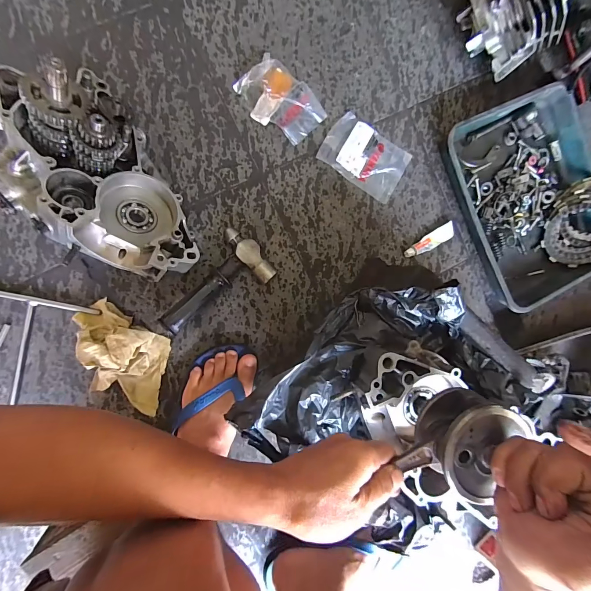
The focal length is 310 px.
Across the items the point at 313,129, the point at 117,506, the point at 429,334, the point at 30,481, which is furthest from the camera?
the point at 313,129

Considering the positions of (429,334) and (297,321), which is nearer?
(429,334)

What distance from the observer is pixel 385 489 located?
268mm

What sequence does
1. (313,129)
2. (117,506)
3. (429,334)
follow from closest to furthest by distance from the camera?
(117,506) → (429,334) → (313,129)

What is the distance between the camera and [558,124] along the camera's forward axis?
58.8 centimetres

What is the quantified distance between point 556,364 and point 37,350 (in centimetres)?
91.1

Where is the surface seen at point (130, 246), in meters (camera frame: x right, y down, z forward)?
(-0.223, -0.065, 0.422)

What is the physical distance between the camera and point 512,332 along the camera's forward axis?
0.618 metres

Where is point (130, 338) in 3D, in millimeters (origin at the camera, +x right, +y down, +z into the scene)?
(-244, 64, 463)

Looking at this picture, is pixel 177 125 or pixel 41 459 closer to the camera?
pixel 41 459

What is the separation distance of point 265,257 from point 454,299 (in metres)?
0.294

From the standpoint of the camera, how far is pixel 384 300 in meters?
0.430

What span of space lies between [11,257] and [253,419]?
0.437 m

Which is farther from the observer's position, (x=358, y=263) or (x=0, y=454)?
(x=358, y=263)

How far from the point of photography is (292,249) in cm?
54.0

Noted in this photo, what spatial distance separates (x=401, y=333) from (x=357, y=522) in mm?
257

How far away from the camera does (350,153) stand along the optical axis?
1.781 feet

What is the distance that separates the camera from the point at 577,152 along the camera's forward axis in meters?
0.586

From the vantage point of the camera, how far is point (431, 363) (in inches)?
15.20

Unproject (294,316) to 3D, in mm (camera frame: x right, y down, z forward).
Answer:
(-2, 37, 547)

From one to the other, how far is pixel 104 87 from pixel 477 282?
0.686 m

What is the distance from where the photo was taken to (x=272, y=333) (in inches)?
21.37

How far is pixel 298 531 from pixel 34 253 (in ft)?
1.707
